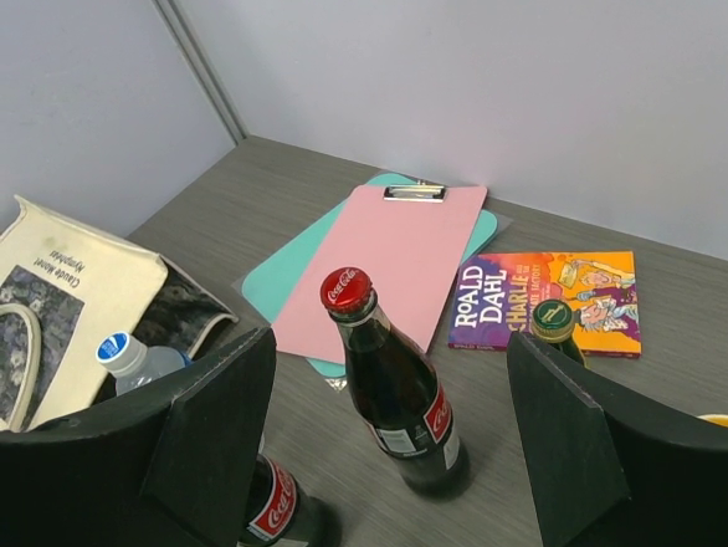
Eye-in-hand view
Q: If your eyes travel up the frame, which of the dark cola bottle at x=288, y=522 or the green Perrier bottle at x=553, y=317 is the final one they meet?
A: The green Perrier bottle
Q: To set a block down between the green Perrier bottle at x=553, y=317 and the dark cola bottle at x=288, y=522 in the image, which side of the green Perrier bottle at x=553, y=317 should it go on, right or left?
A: Left
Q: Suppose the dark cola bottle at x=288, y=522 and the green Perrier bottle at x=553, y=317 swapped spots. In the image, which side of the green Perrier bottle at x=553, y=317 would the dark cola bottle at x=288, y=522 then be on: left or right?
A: Right
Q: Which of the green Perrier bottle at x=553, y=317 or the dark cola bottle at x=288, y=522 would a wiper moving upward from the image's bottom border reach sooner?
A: The dark cola bottle
